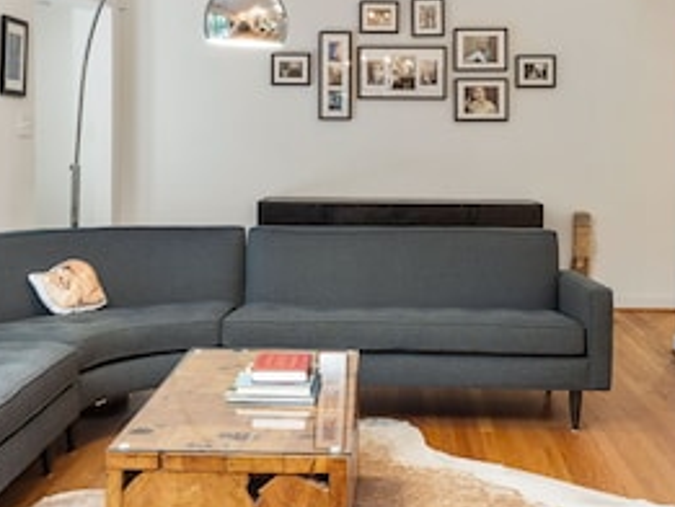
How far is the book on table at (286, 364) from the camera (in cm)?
299.3
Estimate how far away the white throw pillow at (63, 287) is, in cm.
437.9
